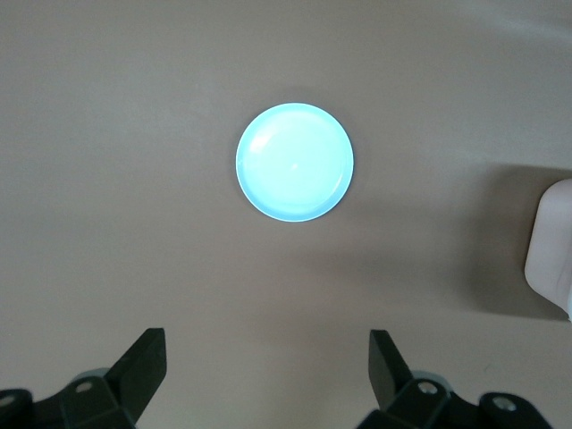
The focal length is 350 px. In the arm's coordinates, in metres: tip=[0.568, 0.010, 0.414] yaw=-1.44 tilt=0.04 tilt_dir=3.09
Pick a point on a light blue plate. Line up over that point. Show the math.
Light blue plate: at (295, 155)
Where the gripper would land: (284, 224)
Offset right in the image ≈ 0.021 m
Offset up in the image ≈ 0.113 m
Image right, in the arm's axes = (cos(yaw), sin(yaw)) = (cos(-1.44), sin(-1.44)) = (0.130, -0.991)
Image up, in the arm's axes = (-sin(yaw), cos(yaw)) = (0.991, 0.130)
Move = offset right · image right + offset up · image up = 0.021 · (0.130, -0.991) + 0.113 · (0.991, 0.130) = (0.115, -0.006) m
Goal = tip + move = (0.568, 0.010) + (0.115, -0.006) = (0.683, 0.004) m
Distance to move = √(0.115² + (-0.006)²) = 0.115 m
Lined up before moving (within 0.02 m)? 0.115 ≥ 0.02, so no
